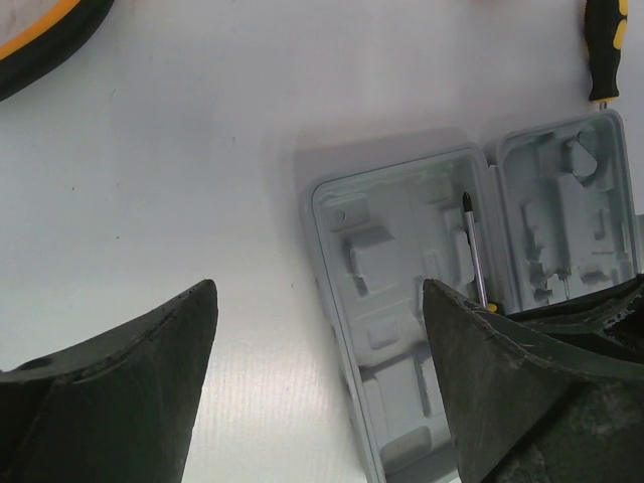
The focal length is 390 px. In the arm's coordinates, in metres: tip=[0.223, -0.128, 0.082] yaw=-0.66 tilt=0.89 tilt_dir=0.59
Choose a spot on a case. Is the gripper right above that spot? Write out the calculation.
Case: pixel (550, 193)
Where the gripper would land: (273, 271)
Error right in the image ≈ 0.197 m
Error up in the image ≈ 0.046 m
Image right, in the arm's axes = (cos(yaw), sin(yaw)) = (cos(-0.66), sin(-0.66)) = (0.790, -0.613)
Image up, in the arm's axes = (-sin(yaw), cos(yaw)) = (0.613, 0.790)
Move = error right · image right + error up · image up = 0.197 · (0.790, -0.613) + 0.046 · (0.613, 0.790) = (0.184, -0.084) m
Target = tip + move = (0.223, -0.128) + (0.184, -0.084) = (0.407, -0.212) m
Distance to move = √(0.184² + (-0.084)²) = 0.202 m
Lined up (within 0.02 m)? 0.202 ≥ 0.02, so no
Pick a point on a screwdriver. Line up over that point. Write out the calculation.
Screwdriver: pixel (598, 27)
Where the gripper would land: (273, 271)
Error right in the image ≈ 0.236 m
Error up in the image ≈ 0.164 m
Image right, in the arm's axes = (cos(yaw), sin(yaw)) = (cos(-0.66), sin(-0.66)) = (0.790, -0.613)
Image up, in the arm's axes = (-sin(yaw), cos(yaw)) = (0.613, 0.790)
Move = error right · image right + error up · image up = 0.236 · (0.790, -0.613) + 0.164 · (0.613, 0.790) = (0.287, -0.015) m
Target = tip + move = (0.223, -0.128) + (0.287, -0.015) = (0.510, -0.143) m
Distance to move = √(0.287² + (-0.015)²) = 0.287 m
Already lined up (within 0.02 m)? 0.287 ≥ 0.02, so no
